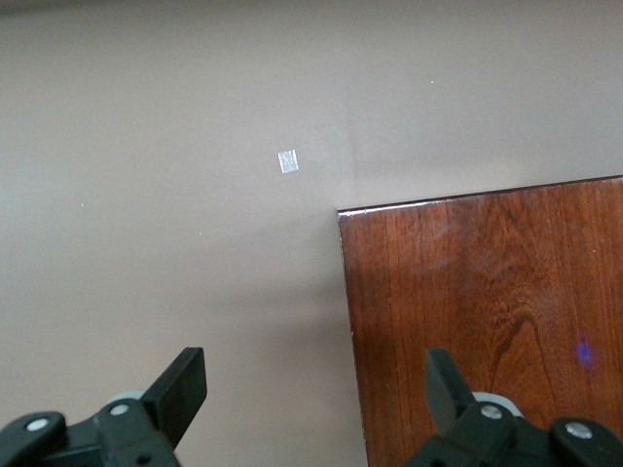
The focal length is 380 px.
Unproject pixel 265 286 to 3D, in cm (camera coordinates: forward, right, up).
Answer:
(55.7, -7.3, -7.2)

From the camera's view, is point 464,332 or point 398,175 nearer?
point 464,332

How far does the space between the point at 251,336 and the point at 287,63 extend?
1.308ft

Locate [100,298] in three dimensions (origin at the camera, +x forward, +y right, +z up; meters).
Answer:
(0.570, -0.325, -0.092)

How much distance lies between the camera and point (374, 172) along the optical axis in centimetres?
53.8

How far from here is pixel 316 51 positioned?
52.8cm

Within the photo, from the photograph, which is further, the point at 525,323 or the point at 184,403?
the point at 525,323

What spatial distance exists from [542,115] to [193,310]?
1.887 feet

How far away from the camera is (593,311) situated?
333 mm

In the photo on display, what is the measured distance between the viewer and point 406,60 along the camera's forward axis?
524mm

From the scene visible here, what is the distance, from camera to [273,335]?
0.562 m

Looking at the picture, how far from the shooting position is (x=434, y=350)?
0.144 m

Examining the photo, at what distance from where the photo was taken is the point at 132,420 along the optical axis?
10.4 centimetres

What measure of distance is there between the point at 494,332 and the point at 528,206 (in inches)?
4.56

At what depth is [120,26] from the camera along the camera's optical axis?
0.537m

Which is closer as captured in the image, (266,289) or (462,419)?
(462,419)

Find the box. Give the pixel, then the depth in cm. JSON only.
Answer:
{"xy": [487, 321], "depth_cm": 33.8}

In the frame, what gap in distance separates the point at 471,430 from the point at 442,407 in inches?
1.08
